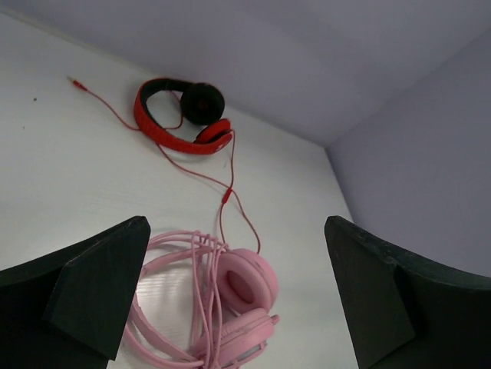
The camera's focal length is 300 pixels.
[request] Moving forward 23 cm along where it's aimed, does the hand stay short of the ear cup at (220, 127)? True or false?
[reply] true
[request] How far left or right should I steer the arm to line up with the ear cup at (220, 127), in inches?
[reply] left by 1.7 in
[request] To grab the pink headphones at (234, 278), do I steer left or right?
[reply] left
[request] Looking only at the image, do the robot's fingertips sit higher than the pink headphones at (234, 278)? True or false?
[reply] true
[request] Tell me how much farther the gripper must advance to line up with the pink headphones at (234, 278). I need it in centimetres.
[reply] around 9.4 cm
